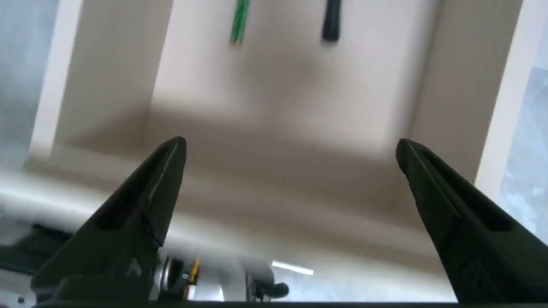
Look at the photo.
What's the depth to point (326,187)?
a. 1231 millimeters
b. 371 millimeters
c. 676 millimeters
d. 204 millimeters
b.
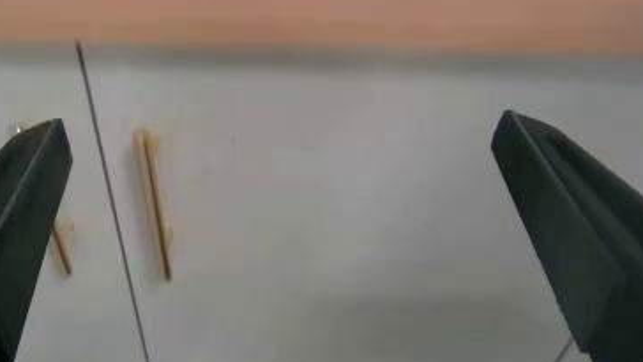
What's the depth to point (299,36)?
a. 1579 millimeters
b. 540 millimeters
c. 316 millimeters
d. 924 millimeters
c.
